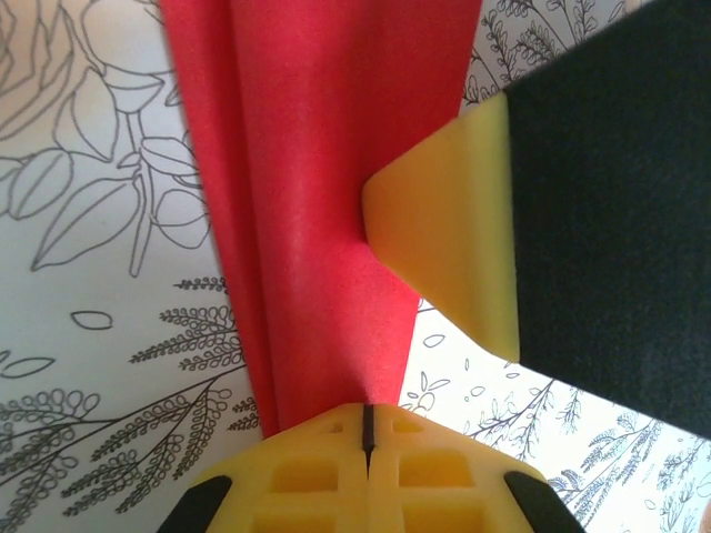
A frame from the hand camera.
1. Where along the depth axis is the surface at (x=191, y=389), counting from the camera?
7.5cm
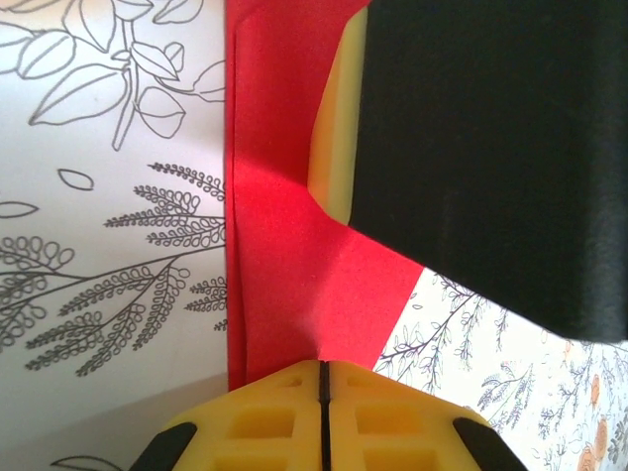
2. Where along the depth axis is the surface at (x=484, y=381), counting from the camera?
15.9cm
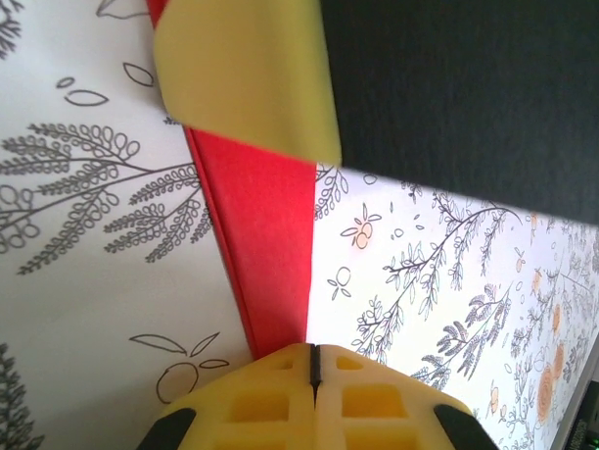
3. Where along the depth axis is the surface at (x=583, y=391), counting from the camera?
37.2cm
